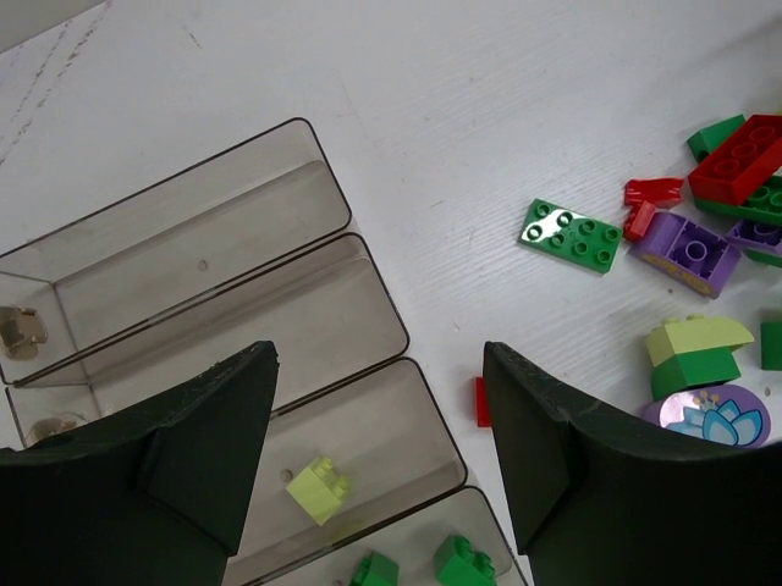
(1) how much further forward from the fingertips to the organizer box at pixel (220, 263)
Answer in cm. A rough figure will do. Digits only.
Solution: 15
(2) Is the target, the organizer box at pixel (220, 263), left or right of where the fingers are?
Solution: left
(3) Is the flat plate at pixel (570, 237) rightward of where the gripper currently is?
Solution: yes
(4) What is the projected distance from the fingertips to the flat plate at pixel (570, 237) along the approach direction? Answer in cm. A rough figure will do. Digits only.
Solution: 15
